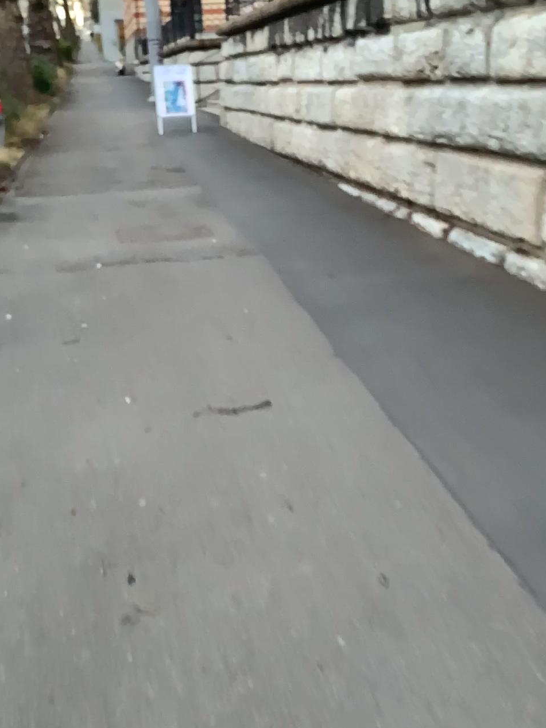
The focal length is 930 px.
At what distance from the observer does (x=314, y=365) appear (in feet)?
13.9

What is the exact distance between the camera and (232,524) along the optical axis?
2927 mm

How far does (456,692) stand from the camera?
218cm

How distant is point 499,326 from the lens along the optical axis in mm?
4644

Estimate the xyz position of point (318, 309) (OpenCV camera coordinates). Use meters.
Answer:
(0.25, -0.30, 5.01)

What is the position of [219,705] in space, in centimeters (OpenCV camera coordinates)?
(-12, 77, 217)

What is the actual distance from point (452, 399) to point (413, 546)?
114 cm

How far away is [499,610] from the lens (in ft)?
8.07

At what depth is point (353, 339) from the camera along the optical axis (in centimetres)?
455

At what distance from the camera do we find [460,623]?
95.1 inches

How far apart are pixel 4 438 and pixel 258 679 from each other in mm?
1770

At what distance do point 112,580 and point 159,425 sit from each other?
1073mm

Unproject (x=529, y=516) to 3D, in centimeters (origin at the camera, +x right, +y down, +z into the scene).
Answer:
(78, 46, 290)

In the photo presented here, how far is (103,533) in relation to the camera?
2901 millimetres

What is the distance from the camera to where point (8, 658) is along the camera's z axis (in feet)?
7.73
